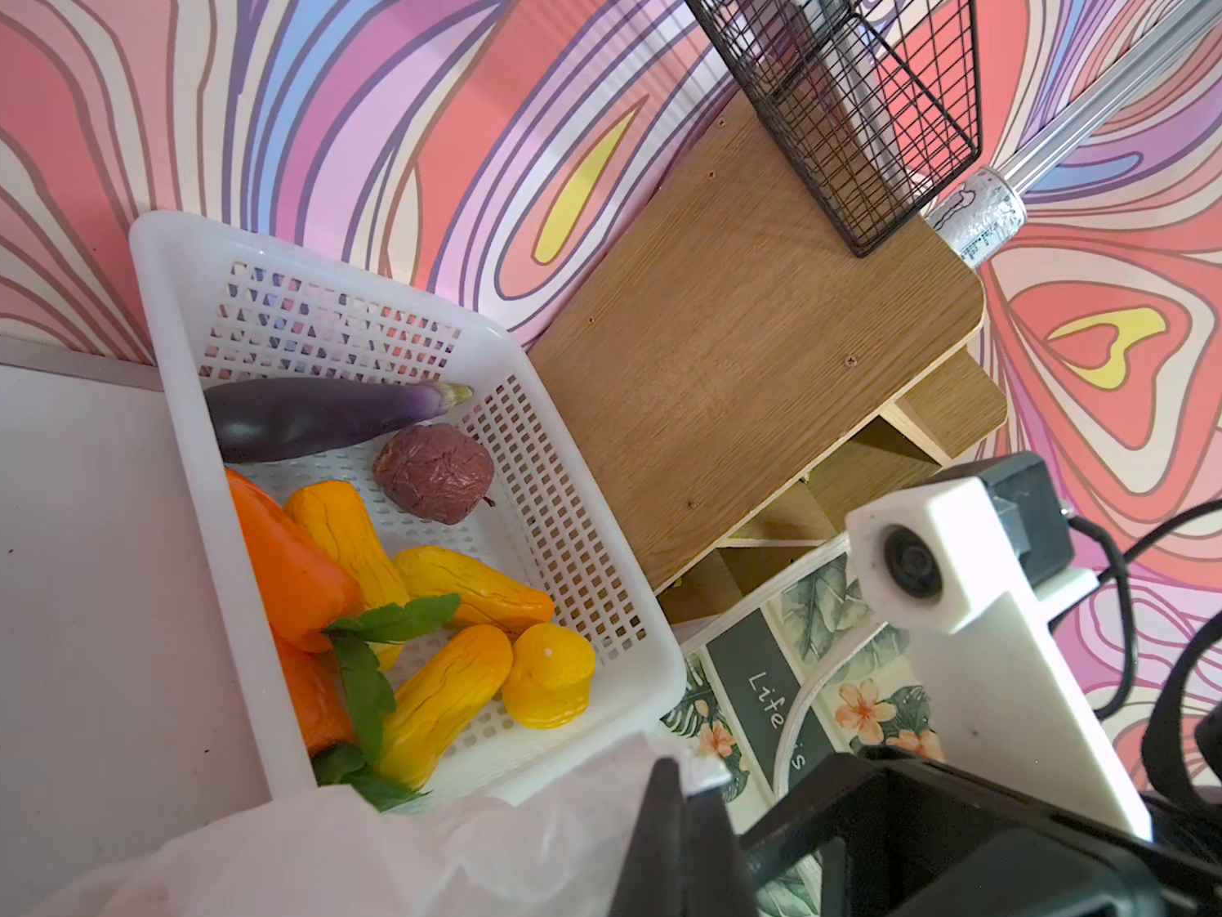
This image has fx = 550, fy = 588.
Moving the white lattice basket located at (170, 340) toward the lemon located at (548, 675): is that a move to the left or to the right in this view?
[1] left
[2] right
2
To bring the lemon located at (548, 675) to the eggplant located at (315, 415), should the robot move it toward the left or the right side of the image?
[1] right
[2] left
2
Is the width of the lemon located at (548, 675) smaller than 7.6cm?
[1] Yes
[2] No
1
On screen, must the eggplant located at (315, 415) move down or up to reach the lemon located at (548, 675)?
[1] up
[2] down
2
